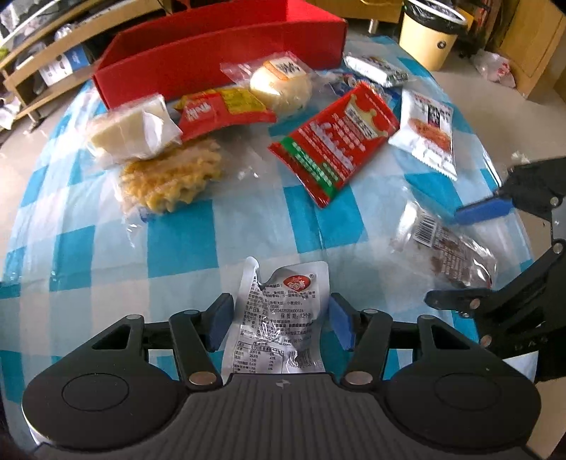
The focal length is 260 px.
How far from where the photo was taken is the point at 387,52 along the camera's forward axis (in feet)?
1.03

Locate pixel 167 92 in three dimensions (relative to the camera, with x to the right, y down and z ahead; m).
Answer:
(-0.124, -0.158, 0.234)

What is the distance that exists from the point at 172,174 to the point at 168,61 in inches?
5.42

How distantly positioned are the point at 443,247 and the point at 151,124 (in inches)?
9.20

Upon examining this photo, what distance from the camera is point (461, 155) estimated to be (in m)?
0.23

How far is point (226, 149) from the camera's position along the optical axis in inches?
8.37

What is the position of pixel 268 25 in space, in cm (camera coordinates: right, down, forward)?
(-1.4, -21.6, 20.3)

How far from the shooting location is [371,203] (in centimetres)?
19.9

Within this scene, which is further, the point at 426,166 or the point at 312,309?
the point at 426,166

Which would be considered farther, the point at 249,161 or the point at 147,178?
the point at 249,161

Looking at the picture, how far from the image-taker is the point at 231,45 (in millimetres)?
212

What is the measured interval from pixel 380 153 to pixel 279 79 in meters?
0.11

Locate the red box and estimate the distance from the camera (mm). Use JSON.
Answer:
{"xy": [219, 53], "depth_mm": 216}

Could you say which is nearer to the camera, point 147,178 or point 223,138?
point 147,178

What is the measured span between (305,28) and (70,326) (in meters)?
0.36

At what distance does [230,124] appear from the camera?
0.609ft

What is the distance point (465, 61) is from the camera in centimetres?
87.2

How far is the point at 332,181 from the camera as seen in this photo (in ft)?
0.66

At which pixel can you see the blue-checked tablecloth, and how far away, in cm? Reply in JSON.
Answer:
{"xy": [184, 244], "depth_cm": 18.0}

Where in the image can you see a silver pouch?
[279,318]
